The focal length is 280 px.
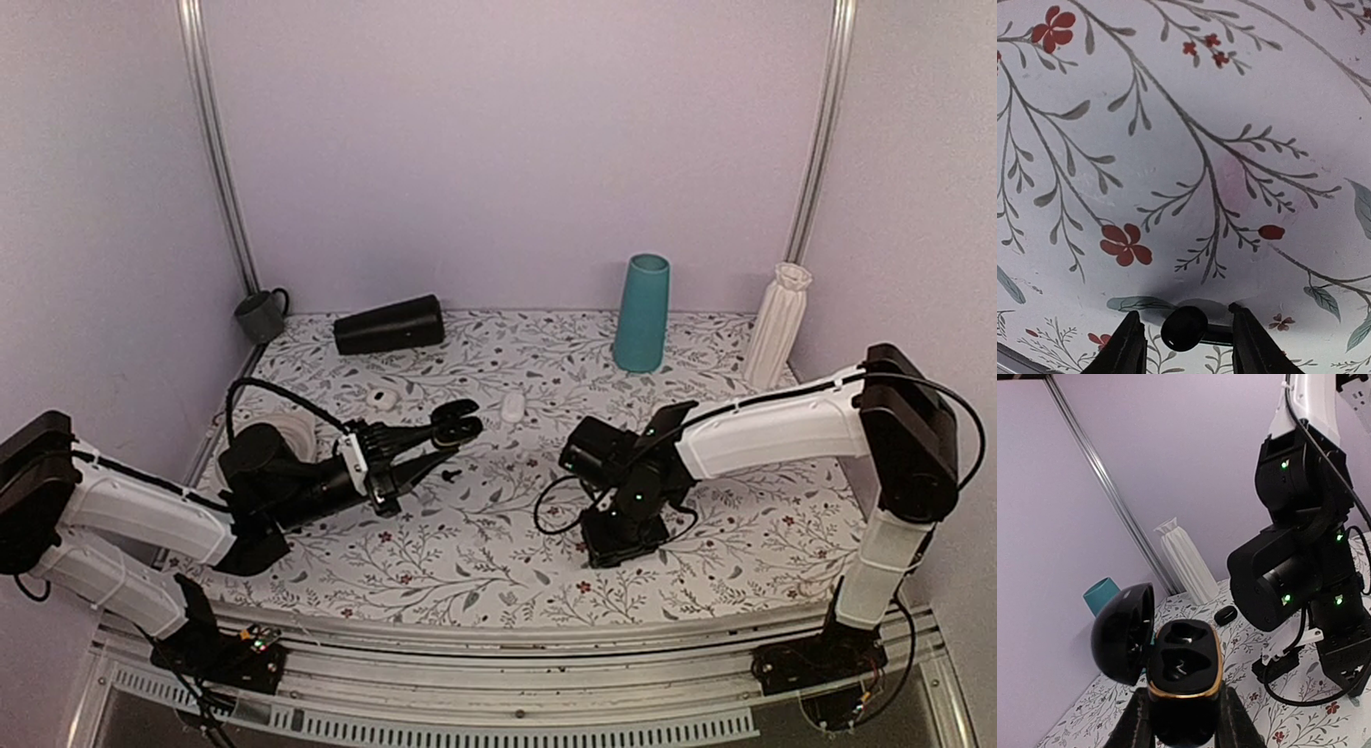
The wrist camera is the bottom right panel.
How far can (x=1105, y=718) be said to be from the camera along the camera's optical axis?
493 millimetres

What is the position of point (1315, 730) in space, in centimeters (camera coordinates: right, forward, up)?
(15.2, 26.1, -19.7)

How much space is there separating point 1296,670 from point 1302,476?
28.8 cm

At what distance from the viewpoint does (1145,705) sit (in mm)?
75

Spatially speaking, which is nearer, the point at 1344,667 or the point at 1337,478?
the point at 1337,478

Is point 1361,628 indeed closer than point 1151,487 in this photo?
Yes

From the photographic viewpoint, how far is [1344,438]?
0.561 m

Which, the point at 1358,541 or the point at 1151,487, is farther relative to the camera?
the point at 1151,487

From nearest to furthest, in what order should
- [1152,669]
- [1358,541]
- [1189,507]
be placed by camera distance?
[1152,669], [1358,541], [1189,507]

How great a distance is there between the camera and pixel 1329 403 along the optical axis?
227 mm

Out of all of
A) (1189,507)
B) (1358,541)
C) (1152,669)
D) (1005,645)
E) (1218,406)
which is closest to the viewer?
(1152,669)

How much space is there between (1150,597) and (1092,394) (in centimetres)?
92.4

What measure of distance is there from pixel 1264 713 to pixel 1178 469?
0.672m

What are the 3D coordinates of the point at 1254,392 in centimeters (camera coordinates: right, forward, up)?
(17.7, 60.3, 42.1)

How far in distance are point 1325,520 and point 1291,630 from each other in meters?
0.129

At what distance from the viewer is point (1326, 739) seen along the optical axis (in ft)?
0.789

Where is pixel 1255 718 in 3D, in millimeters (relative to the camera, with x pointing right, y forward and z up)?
(96, 328, -211)

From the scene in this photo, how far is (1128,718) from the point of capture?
6.9 cm

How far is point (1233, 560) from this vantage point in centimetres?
22.0

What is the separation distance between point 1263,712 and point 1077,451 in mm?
909

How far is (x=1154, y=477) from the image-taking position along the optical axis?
33.01 inches

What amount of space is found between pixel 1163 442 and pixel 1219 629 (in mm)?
541

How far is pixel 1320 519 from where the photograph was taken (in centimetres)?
20.9
